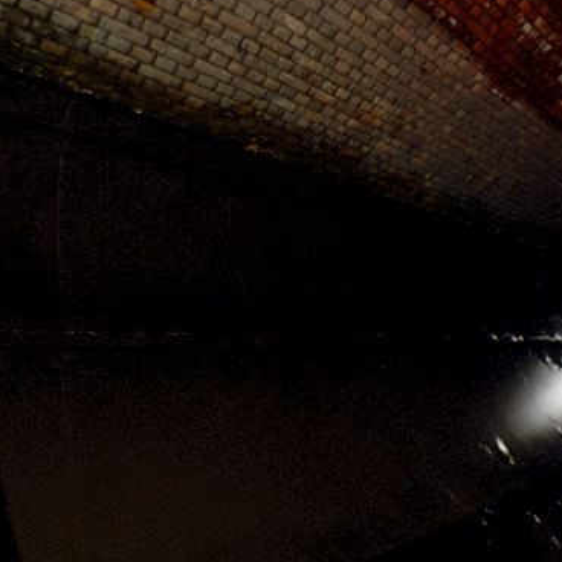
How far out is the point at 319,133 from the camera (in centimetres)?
421

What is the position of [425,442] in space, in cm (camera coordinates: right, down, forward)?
(117, 127, 390)

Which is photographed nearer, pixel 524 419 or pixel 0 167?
pixel 0 167

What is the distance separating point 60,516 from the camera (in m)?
2.26

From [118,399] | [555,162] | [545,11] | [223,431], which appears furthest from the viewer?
[555,162]

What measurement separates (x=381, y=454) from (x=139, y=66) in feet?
10.3

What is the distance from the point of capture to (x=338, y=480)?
318cm

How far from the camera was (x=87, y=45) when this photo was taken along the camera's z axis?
303 centimetres

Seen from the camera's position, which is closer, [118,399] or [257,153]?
[118,399]

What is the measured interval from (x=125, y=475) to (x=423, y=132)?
153 inches

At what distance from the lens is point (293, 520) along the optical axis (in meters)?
2.82

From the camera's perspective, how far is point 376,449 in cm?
355

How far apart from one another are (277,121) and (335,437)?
2.47m

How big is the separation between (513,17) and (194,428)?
4082mm

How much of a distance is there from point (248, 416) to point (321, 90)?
8.34 feet

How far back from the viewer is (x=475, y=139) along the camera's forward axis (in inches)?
198

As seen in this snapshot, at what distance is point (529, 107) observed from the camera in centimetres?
490

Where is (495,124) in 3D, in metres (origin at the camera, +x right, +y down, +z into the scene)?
(2.31, -1.69, 4.93)

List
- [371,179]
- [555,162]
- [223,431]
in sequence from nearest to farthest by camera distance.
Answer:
1. [223,431]
2. [371,179]
3. [555,162]

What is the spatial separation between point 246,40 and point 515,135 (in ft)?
11.3

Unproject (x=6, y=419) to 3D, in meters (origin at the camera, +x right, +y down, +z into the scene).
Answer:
(-1.22, 0.61, 2.41)

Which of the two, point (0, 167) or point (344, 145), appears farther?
point (344, 145)

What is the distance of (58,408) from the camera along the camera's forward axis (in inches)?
101
